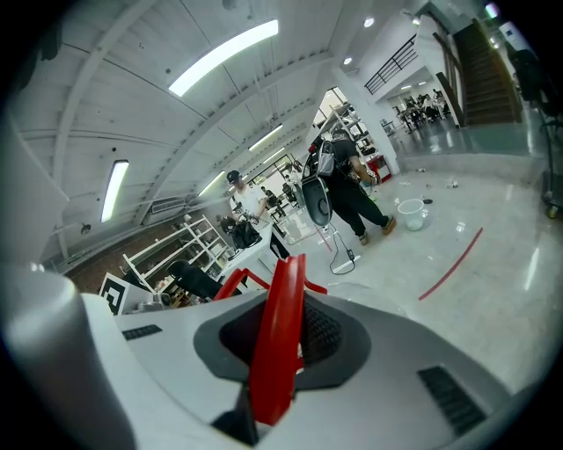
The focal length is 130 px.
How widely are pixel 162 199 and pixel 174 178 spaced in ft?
2.218

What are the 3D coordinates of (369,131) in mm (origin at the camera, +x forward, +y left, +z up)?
(2235, -1886, 2041)

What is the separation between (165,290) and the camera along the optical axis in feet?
6.891

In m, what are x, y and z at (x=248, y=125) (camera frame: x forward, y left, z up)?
(2.828, 0.874, 2.510)

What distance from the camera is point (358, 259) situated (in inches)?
50.70

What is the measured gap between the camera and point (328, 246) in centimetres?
184.6

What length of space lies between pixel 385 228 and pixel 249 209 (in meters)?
1.622

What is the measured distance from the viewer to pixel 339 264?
55.83 inches

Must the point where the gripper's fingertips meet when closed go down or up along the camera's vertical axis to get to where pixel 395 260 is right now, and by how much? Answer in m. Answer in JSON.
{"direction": "down", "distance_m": 0.270}

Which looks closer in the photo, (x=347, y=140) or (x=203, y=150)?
(x=347, y=140)

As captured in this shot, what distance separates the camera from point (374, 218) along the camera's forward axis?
48.18 inches

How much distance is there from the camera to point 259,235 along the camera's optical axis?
146.7 centimetres

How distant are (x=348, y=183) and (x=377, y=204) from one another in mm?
1210

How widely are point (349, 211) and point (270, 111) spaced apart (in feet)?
10.873

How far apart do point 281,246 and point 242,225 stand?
66.5 centimetres

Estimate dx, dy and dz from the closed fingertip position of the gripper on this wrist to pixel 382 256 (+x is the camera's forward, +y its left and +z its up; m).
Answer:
(1.005, -0.977, -0.255)

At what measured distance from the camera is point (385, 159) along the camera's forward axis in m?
2.361

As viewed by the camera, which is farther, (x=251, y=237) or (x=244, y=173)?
(x=244, y=173)

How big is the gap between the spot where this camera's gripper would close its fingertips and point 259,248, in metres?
1.109

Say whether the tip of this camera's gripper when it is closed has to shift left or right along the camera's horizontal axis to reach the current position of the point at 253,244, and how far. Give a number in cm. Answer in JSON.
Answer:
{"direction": "left", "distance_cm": 30.7}

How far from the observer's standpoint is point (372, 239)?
1.386 metres

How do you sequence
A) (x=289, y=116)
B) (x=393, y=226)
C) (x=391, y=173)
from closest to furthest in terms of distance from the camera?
(x=393, y=226), (x=391, y=173), (x=289, y=116)

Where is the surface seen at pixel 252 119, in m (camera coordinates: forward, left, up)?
(2.665, 0.753, 2.557)

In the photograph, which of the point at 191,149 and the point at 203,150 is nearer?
the point at 191,149

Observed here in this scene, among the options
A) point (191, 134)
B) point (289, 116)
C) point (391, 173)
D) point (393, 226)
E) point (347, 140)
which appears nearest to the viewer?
point (347, 140)

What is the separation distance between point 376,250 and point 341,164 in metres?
0.939

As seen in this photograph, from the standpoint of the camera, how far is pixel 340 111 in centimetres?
228.8
